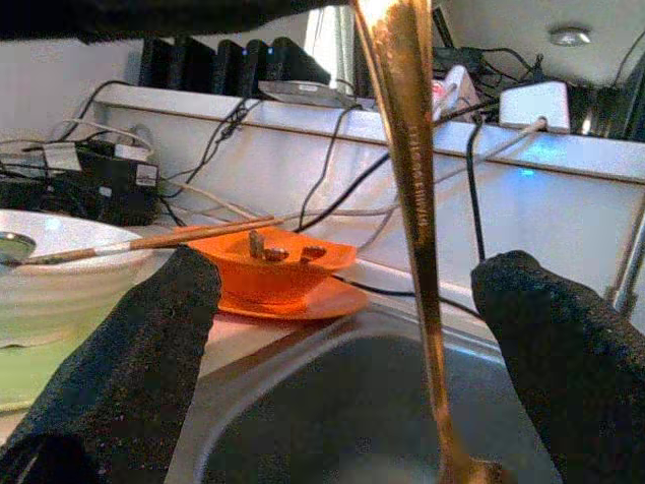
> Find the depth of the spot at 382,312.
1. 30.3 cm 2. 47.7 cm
2
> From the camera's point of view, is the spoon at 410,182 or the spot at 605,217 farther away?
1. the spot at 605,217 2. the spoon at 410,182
1
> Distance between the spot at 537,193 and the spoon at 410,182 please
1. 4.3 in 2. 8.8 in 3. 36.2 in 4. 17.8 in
4
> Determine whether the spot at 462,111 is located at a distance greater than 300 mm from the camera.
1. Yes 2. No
1
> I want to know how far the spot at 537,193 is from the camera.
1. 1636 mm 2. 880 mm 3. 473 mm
3
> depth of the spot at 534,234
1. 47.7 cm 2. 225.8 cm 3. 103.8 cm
1
